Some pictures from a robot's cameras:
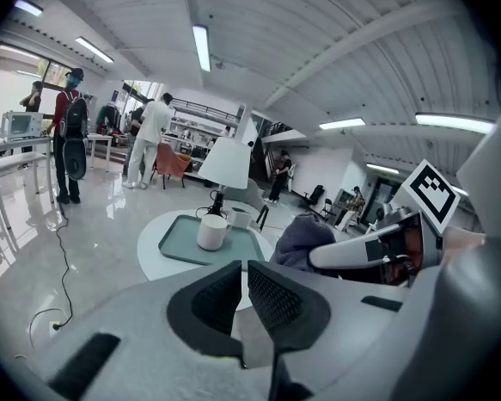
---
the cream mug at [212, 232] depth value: 37 centimetres
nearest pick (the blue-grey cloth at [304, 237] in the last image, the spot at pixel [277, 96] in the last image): The blue-grey cloth at [304, 237] in the last image
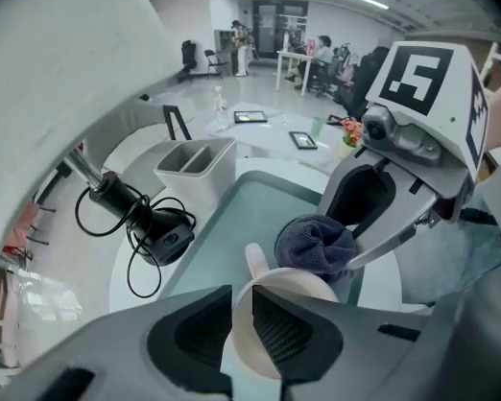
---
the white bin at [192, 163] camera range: 22 centimetres
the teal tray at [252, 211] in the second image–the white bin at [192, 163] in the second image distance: 12 centimetres
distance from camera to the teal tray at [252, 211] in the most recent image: 23 centimetres
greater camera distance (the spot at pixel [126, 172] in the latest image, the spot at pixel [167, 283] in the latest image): The spot at pixel [126, 172] in the latest image
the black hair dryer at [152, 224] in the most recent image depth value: 16 centimetres
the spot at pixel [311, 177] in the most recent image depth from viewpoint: 28 centimetres
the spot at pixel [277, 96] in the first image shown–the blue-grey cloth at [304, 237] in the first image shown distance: 359 centimetres
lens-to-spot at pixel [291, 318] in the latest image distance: 6 centimetres
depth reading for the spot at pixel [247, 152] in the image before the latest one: 48 centimetres
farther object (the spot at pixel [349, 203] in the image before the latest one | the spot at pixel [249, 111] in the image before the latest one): The spot at pixel [349, 203] in the image before the latest one
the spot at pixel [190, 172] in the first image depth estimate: 333 centimetres
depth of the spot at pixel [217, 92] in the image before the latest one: 297 centimetres
